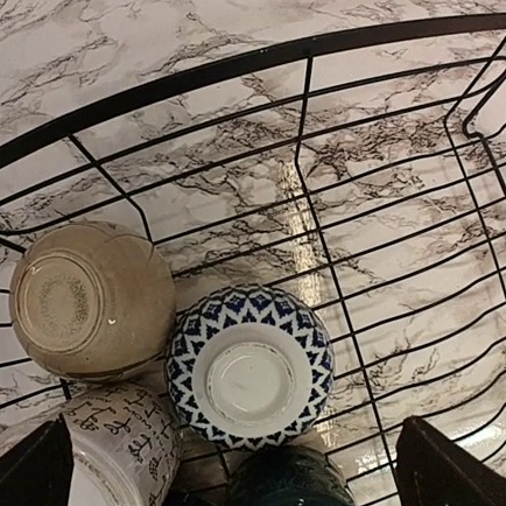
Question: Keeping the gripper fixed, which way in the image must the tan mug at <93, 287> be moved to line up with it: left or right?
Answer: right

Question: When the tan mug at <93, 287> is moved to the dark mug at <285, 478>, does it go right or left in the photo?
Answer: right

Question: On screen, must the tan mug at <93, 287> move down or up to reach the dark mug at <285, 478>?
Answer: down

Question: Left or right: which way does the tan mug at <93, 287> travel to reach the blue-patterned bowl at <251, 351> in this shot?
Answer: right

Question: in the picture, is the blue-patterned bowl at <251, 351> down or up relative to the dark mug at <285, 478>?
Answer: up

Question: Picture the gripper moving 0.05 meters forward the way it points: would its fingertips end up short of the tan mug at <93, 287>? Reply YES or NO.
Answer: YES.

